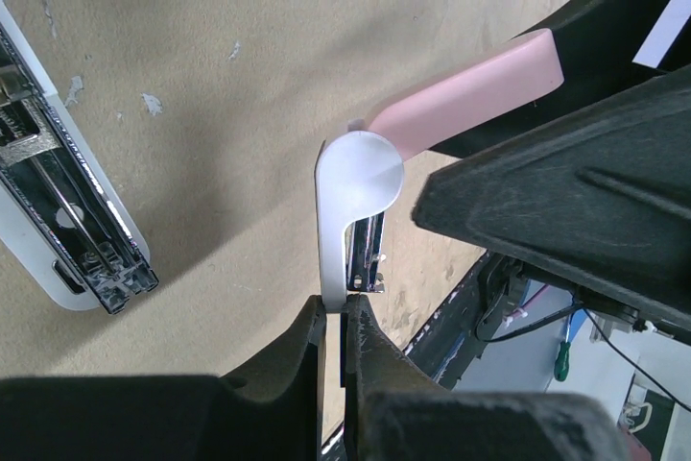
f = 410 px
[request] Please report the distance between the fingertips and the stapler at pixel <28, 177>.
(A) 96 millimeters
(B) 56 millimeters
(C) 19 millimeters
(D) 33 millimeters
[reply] A
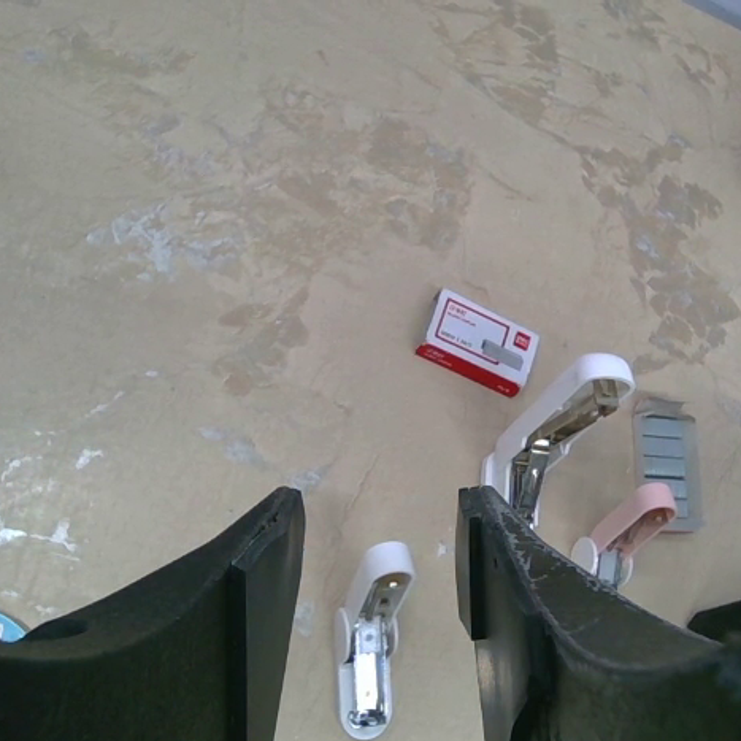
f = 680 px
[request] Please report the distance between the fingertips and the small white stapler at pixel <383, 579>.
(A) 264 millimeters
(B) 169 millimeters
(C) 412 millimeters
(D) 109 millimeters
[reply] B
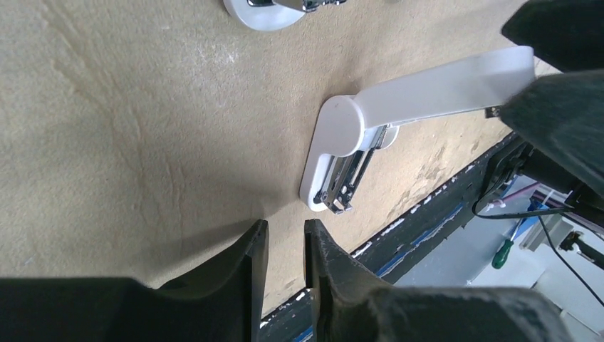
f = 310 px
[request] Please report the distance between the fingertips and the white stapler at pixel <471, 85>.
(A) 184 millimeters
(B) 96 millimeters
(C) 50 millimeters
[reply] B
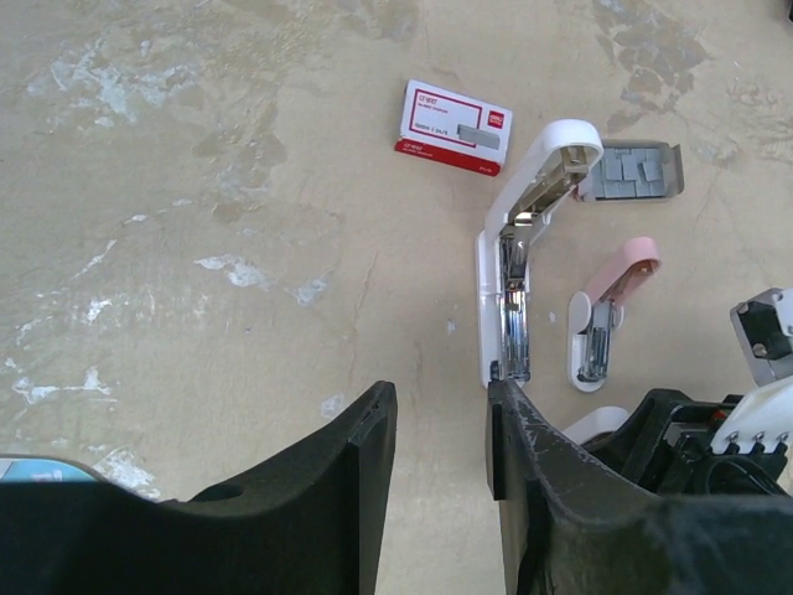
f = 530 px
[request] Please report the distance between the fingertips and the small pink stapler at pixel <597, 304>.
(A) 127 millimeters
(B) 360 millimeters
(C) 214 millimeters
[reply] C
